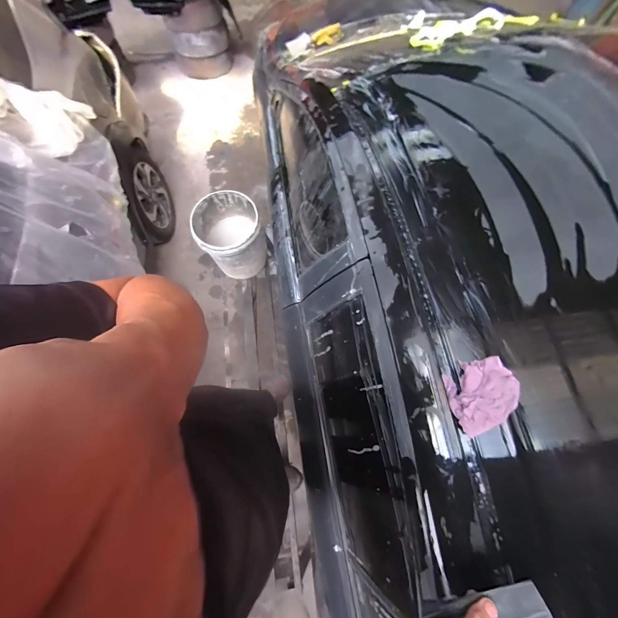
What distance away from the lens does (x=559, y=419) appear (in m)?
1.281

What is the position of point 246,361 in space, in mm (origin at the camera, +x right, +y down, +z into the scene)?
(-399, 335, 1808)

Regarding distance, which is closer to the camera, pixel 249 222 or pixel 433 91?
pixel 433 91

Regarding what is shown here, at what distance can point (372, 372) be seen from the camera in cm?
60.3

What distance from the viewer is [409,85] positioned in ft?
2.490

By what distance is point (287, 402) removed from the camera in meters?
1.746

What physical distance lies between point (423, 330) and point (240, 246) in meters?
0.896

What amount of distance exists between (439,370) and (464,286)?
0.166 meters

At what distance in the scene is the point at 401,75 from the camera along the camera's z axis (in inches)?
30.83

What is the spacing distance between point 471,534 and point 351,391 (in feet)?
1.927

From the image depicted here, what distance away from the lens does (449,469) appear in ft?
1.520

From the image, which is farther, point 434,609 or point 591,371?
point 591,371

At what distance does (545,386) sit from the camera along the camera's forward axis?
1.264m

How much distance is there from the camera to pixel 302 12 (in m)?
1.719

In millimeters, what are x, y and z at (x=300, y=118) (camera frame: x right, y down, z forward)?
(-28, -653, 971)

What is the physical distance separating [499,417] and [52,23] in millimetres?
2366

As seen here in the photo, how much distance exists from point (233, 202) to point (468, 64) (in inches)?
38.48

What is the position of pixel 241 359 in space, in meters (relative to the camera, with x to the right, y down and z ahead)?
(-0.434, 0.328, 1.831)

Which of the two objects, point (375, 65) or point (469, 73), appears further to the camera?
point (375, 65)

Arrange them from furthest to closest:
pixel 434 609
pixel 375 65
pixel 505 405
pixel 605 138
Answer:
pixel 375 65 → pixel 605 138 → pixel 505 405 → pixel 434 609

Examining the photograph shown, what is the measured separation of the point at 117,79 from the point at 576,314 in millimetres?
2308

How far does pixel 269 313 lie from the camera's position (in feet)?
6.350

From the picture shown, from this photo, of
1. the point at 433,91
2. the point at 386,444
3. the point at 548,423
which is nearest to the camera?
the point at 386,444
